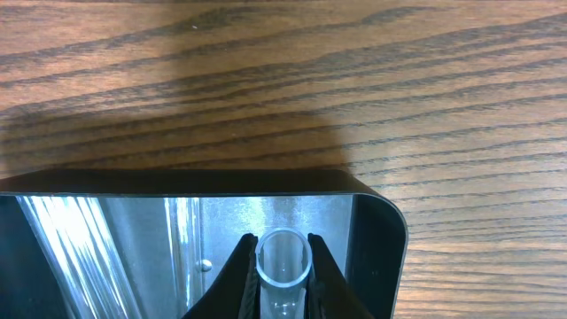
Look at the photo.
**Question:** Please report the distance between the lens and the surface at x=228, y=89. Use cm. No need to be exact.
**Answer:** About 13 cm

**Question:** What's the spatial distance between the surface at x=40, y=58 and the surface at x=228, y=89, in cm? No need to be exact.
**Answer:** About 8 cm

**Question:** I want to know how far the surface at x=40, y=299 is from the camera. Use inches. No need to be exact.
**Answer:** About 6 in

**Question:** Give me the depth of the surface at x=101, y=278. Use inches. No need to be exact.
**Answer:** About 6 in

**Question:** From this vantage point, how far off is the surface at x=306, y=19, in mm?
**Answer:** About 127 mm

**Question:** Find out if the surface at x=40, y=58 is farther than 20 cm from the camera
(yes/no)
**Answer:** No

